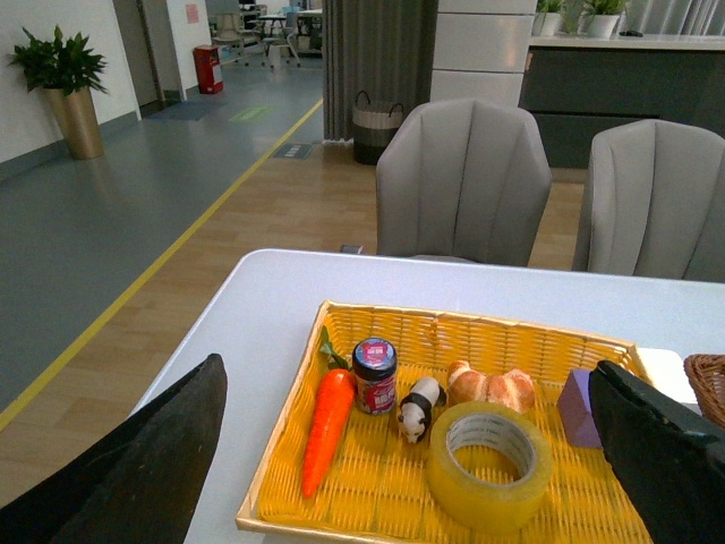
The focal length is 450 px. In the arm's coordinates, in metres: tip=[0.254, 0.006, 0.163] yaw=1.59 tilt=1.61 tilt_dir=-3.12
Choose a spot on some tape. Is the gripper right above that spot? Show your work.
Tape: at (491, 465)
Spot straight below the gripper: below the image
Error right in the image: about 0.133 m
Error up in the image: about 0.238 m
Image right, in the arm's axes = (cos(yaw), sin(yaw)) = (cos(1.59), sin(1.59)) = (-0.019, 1.000)
Image up, in the arm's axes = (-sin(yaw), cos(yaw)) = (-1.000, -0.019)
Move = error right * image right + error up * image up = 0.133 * (-0.019, 1.000) + 0.238 * (-1.000, -0.019) = (-0.241, 0.128) m
New position = tip + move = (0.254, 0.006) + (-0.241, 0.128) = (0.013, 0.134) m
Distance to move = sqrt((-0.241)^2 + 0.128^2) = 0.273 m
Lined up (within 0.02 m)? 0.273 >= 0.02, so no
